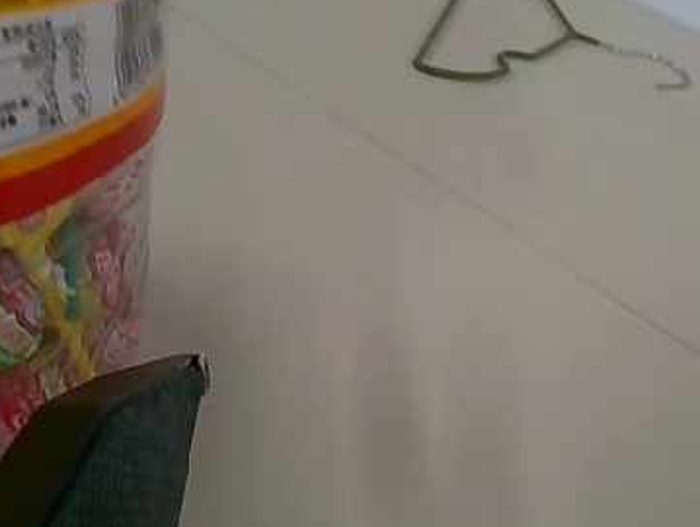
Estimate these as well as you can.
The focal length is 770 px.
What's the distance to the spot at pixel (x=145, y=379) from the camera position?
approx. 8.6 cm
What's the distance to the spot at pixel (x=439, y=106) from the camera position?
approx. 40.7 cm
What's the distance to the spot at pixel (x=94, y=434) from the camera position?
approx. 7.3 cm
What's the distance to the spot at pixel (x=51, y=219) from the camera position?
approx. 14.0 cm
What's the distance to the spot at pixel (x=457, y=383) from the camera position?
approx. 24.6 cm
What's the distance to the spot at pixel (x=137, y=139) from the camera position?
approx. 14.6 cm
